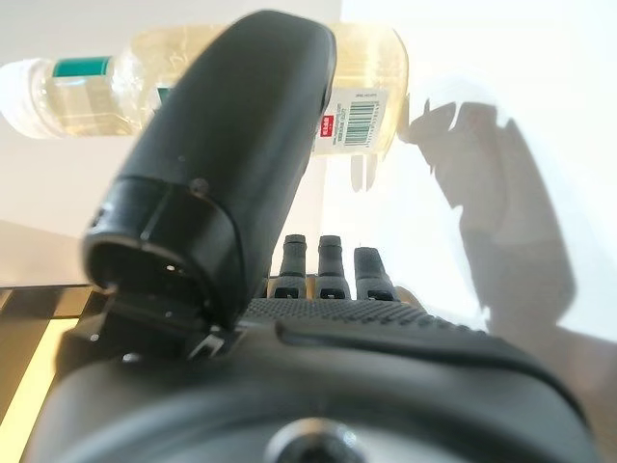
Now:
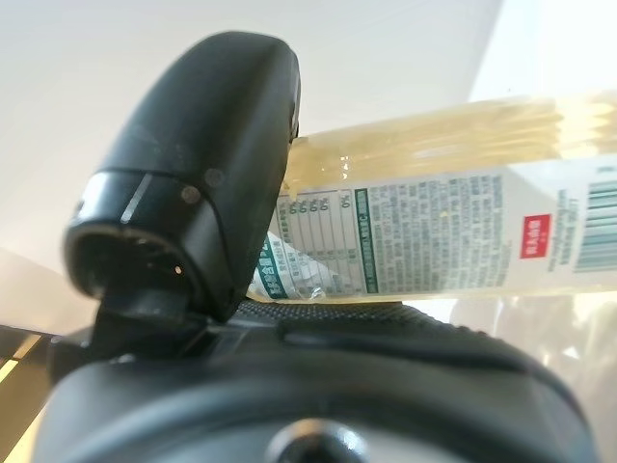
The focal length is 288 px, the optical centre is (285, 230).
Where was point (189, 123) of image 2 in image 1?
moved
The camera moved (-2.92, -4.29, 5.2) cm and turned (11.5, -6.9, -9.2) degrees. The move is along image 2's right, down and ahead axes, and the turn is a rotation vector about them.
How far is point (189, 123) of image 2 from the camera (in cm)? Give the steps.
In image 1: it moved, so can't triangulate
Estimated depth ~ 5.8 cm
